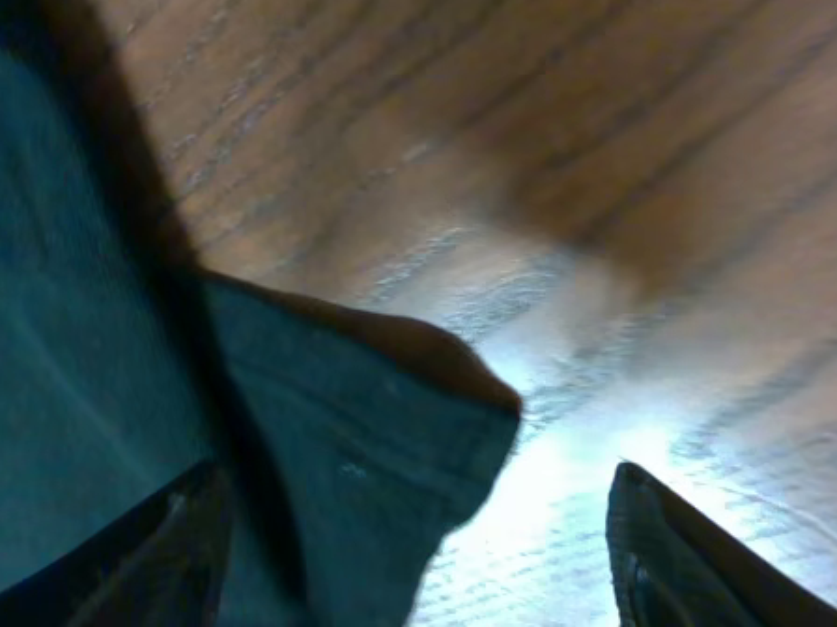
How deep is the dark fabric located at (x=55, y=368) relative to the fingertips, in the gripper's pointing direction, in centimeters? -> 4.1
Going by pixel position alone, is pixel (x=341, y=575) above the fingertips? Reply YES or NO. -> NO
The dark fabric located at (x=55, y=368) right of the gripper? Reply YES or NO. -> NO
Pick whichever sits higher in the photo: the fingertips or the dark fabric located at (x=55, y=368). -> the dark fabric located at (x=55, y=368)
